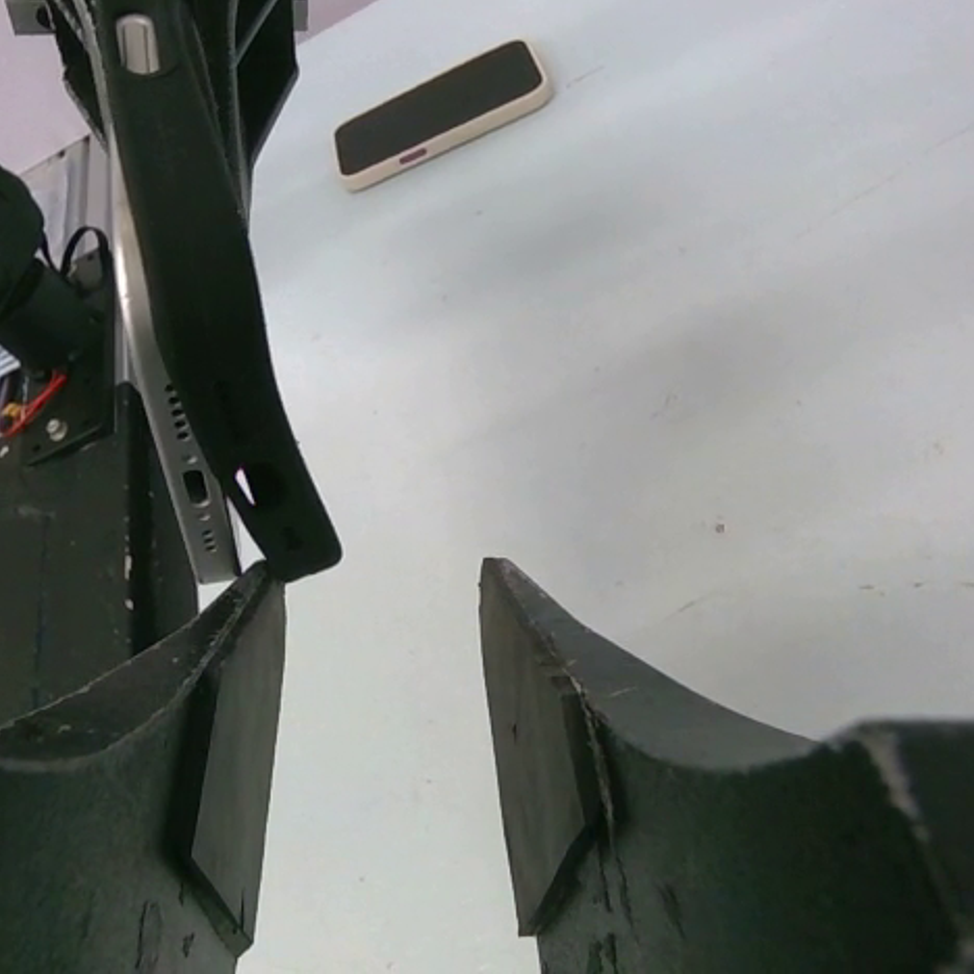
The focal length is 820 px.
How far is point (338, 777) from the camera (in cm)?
34.4
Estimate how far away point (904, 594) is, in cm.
29.3
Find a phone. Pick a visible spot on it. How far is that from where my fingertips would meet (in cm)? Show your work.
Where the fingertips would meet: at (385, 571), depth ≈ 14.9 cm
Phone: at (496, 88), depth ≈ 53.9 cm
Forward = object depth − fingertip depth = 53.9 − 14.9 = 39.0 cm
Right of the fingertips ≈ 7.0 cm
Down from the fingertips ≈ -27.7 cm
Total distance = √(forward² + right² + down²) = √(39.0² + 7.0² + (-27.7)²) = 48.3 cm
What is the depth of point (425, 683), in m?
0.350
